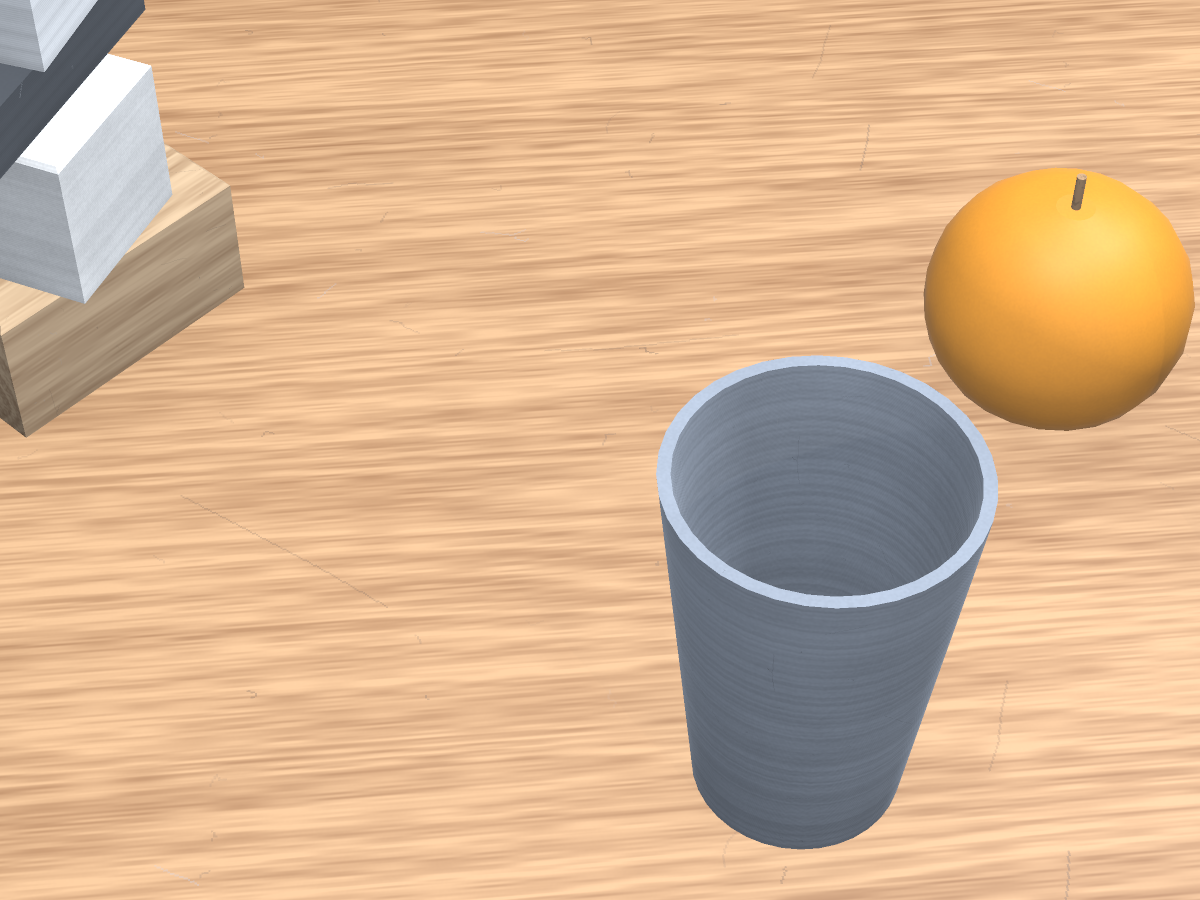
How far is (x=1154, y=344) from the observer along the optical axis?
2.017ft

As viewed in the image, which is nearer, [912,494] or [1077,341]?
[912,494]

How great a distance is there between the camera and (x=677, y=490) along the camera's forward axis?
1.695ft

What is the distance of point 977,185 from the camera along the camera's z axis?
721 mm

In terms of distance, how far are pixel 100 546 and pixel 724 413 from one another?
18.6cm

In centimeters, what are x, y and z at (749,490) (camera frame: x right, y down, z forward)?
(3.4, 0.9, 54.6)

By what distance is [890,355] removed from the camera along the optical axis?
26.45 inches

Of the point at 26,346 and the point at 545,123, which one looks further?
the point at 545,123

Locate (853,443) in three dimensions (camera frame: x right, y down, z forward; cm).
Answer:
(5.6, -0.1, 53.9)

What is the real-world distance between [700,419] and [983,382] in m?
0.131

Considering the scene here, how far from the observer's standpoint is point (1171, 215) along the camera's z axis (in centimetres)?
71.2

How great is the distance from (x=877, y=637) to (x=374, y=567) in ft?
0.561

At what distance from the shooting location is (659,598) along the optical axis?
612mm

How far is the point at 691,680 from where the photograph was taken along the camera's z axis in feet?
1.750

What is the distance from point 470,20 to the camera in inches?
30.47

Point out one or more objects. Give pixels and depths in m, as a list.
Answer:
- cup [821,523]: 0.556 m

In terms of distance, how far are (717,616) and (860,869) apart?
0.304ft

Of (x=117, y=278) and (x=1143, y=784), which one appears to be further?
(x=117, y=278)
